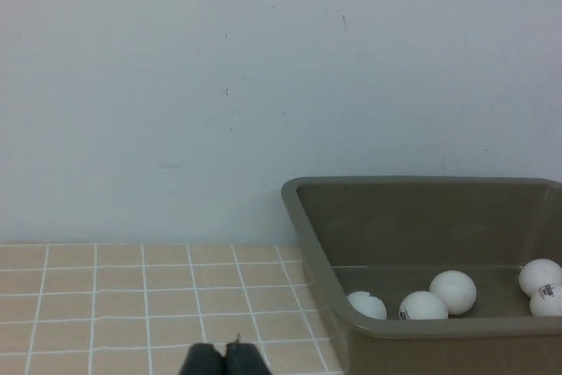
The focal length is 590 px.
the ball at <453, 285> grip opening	4.0 cm
